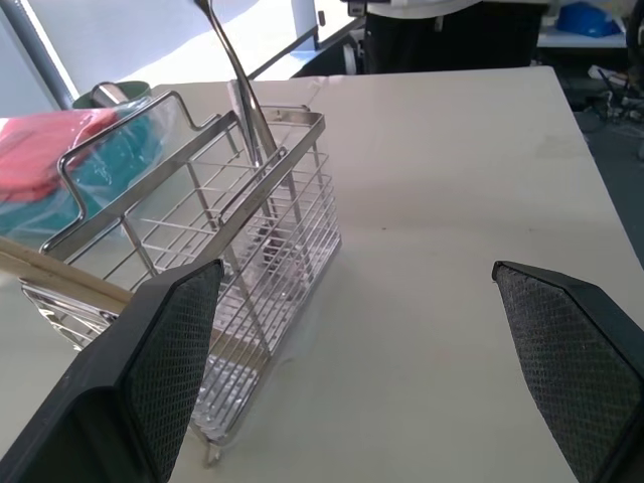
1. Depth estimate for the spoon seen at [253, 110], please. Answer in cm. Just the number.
29.5
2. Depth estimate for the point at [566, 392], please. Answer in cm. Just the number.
7.4
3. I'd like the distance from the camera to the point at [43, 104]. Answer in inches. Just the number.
35.7
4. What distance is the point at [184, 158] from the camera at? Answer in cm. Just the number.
27.2
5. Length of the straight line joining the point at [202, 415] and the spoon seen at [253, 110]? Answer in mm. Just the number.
214
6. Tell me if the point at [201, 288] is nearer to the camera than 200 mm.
yes
